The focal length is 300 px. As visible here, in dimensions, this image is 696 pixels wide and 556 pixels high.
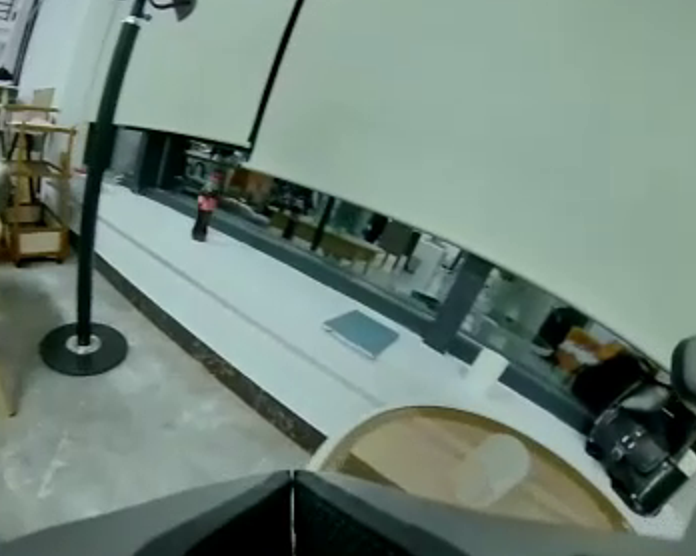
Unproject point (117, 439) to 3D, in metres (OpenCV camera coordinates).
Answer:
(-0.566, 0.390, 0.543)

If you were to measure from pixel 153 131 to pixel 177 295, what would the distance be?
41.50 inches

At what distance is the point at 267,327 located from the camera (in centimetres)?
81.4

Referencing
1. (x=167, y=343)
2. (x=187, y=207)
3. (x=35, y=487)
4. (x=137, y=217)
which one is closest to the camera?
(x=35, y=487)

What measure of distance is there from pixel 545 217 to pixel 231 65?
1.192m

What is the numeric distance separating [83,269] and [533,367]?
4.762 ft

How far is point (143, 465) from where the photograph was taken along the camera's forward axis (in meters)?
0.519

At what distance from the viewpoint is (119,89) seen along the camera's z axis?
1.937 feet

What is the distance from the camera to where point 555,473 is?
431mm

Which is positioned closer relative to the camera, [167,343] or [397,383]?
[397,383]

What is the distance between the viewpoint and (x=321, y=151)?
3.040 ft

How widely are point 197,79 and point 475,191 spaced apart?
1.197 m

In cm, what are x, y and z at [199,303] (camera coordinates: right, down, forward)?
(-49.7, 7.5, 93.1)

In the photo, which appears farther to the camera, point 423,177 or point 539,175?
point 423,177

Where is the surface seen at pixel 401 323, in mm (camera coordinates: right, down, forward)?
(171, 141, 965)

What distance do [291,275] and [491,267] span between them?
624mm

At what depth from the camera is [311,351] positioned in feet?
2.479

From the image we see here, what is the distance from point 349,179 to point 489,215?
397mm

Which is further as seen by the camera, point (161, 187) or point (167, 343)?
point (161, 187)

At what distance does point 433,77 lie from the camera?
0.780m

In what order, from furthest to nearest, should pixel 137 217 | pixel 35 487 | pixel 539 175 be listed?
pixel 137 217, pixel 539 175, pixel 35 487

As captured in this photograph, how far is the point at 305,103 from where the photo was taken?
0.937 m

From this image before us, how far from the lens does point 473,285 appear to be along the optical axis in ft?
2.720
